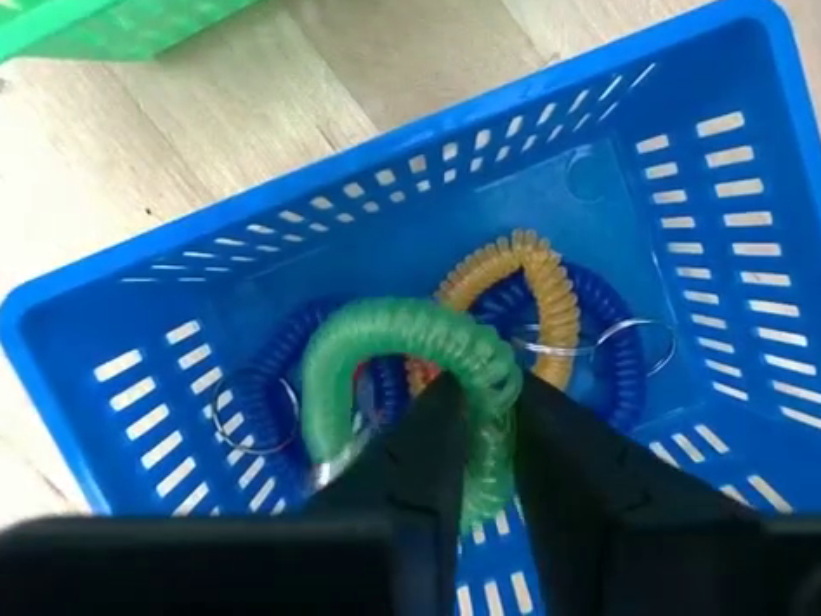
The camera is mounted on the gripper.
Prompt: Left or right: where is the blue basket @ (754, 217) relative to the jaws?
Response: Right.

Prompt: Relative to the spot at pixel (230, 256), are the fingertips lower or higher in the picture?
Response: Lower.

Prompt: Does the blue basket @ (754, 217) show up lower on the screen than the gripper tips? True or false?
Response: False.

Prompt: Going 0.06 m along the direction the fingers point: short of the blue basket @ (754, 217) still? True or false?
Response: False.

